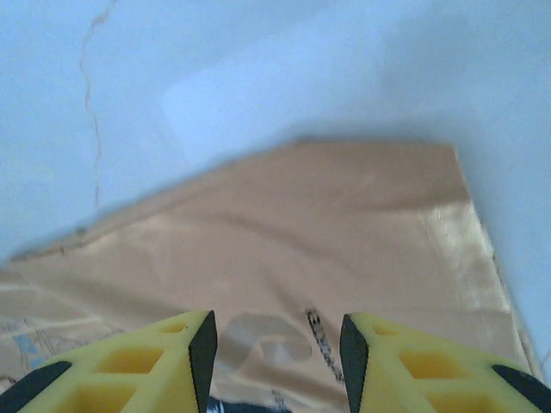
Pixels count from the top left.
Point to a tan cloth. Return JSON.
=> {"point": [327, 224]}
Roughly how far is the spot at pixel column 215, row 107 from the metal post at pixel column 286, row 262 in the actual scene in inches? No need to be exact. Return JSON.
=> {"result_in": null}
Quick one: depth of the spot at pixel column 163, row 254 in inches? No need to be exact. Return JSON.
=> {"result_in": 8}
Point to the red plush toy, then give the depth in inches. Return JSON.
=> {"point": null, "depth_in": null}
